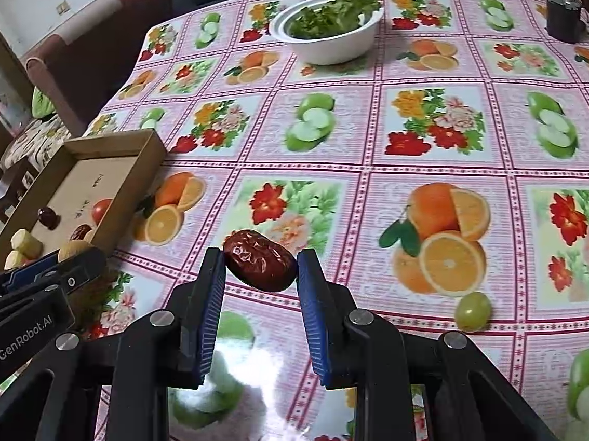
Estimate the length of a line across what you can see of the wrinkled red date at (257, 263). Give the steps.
Real size ≈ 1.9 cm
Endpoints: (246, 284), (270, 240)
Apparent size = √((270 − 246)² + (284 − 240)²) = 50 px
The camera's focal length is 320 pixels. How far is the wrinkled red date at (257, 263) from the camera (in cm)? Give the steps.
Distance = focal length × real size ÷ apparent size = 320 × 1.9 ÷ 50 = 12.2 cm
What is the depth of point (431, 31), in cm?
35.8
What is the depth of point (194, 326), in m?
0.07
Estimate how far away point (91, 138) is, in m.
0.40
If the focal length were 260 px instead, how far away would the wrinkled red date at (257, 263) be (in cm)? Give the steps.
Distance = focal length × real size ÷ apparent size = 260 × 1.9 ÷ 50 = 9.9 cm
